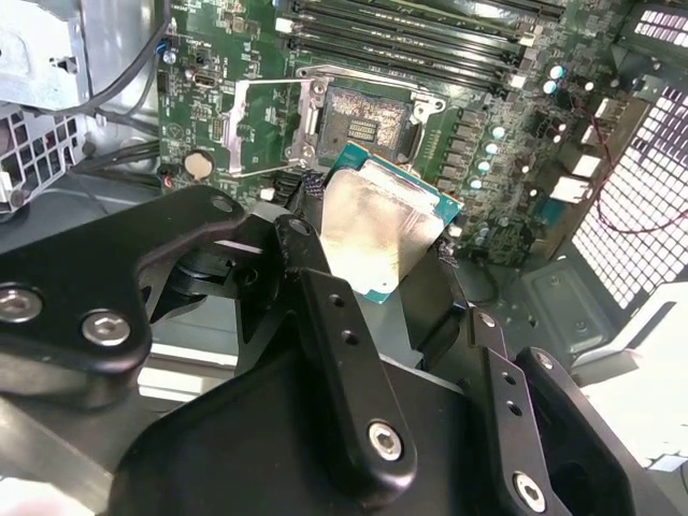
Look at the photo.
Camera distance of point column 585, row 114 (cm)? Approx. 28.5 cm
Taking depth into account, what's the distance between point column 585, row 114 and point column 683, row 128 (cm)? Approx. 6.5 cm
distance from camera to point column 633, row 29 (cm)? Approx. 25.0 cm
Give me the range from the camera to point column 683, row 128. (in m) Approx. 0.230 m
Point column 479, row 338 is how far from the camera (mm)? Approx. 106 mm
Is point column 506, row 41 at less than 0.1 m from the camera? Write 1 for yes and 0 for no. 0
